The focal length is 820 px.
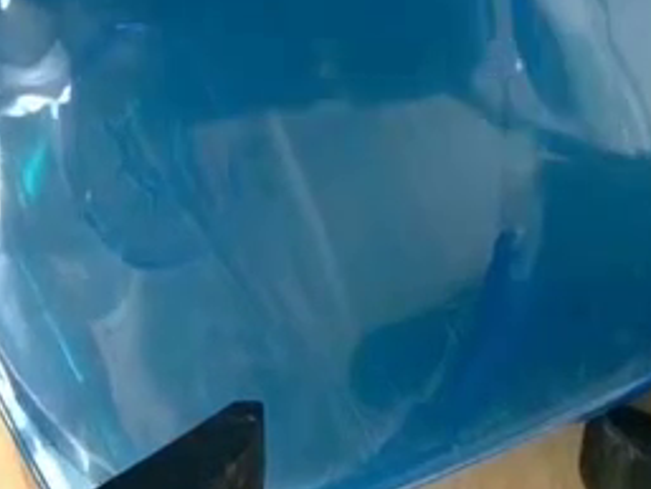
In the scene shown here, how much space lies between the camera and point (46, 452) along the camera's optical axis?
6.62 inches

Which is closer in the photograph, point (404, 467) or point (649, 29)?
point (649, 29)

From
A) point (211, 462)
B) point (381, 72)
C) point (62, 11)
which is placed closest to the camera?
point (211, 462)

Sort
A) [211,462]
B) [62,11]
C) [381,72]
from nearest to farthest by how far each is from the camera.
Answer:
[211,462]
[381,72]
[62,11]

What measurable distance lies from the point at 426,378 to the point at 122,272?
0.060 meters

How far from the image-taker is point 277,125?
120mm

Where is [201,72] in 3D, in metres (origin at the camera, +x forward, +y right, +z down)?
(0.126, -0.019, -0.026)

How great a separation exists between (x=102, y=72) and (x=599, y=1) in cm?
8.1

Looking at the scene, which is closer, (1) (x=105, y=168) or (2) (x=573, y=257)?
(2) (x=573, y=257)

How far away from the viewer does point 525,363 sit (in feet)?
0.342

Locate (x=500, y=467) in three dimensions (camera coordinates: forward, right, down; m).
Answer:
(0.116, 0.025, 0.032)

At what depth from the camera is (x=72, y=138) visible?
145 millimetres

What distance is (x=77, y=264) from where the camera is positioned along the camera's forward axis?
0.150m

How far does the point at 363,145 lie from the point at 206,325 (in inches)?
1.67

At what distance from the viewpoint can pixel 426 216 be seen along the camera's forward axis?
0.356 ft

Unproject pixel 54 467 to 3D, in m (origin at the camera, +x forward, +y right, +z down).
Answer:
(0.168, -0.056, 0.046)

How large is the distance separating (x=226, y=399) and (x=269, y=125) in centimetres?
4.6

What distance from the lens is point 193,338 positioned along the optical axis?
13.6cm

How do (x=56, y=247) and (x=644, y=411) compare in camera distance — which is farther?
(x=56, y=247)

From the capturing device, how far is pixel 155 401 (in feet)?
0.474

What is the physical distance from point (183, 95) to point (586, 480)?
8.1cm

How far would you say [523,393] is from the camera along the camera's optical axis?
0.346ft
